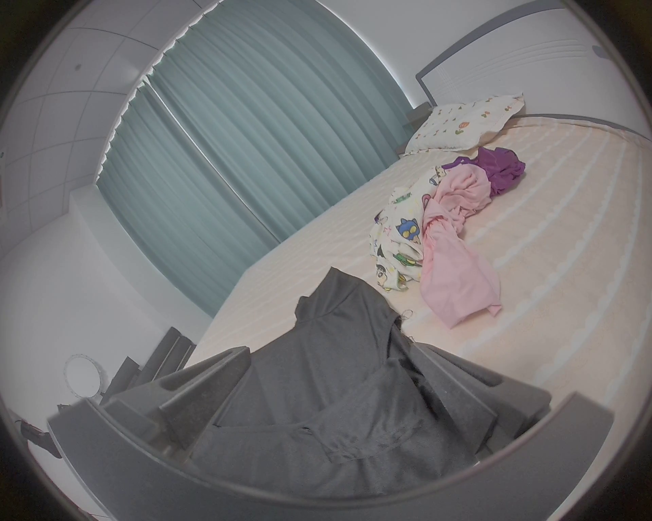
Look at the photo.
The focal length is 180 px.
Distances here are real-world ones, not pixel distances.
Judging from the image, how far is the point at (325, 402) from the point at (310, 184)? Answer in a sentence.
A string stretched from the point at (325, 402) to the point at (310, 184) would measure 1506 mm.

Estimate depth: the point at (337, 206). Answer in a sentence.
From the lens, the point at (337, 206) is about 1113 mm away.

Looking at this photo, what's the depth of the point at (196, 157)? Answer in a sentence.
The point at (196, 157) has a depth from the camera of 1247 mm.

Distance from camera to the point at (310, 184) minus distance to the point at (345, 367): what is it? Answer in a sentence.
The depth offset of the point at (310, 184) relative to the point at (345, 367) is 1199 mm.

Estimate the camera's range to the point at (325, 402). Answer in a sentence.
The camera sees the point at (325, 402) at a depth of 203 mm.

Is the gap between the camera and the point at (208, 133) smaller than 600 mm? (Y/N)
N

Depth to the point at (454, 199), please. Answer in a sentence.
Along the camera's viewing axis, the point at (454, 199) is 284 mm out.

